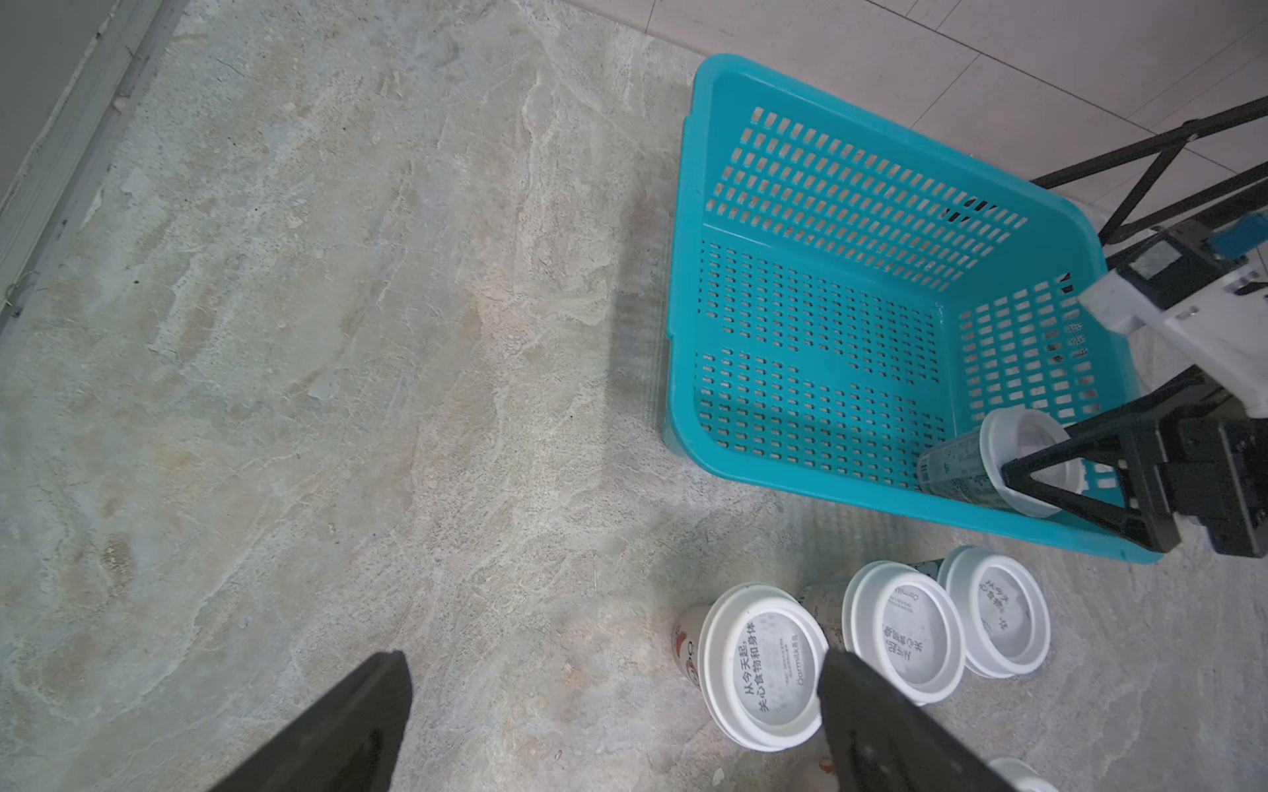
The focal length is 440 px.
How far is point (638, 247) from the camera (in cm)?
35.2
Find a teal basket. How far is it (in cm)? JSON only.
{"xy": [882, 273], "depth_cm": 40.3}
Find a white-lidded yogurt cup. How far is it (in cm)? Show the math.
Pixel: (750, 645)
Edges: (705, 702), (818, 627)
Span in pixels = √((818 − 705)² + (702 − 627)²) = 136 px
Physical span ≈ 6.9 cm
Depth = focal length × physical span ÷ span in pixels = 440 × 6.9 ÷ 136 = 22.3 cm
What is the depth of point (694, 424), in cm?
21.2
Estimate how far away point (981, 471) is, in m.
0.307
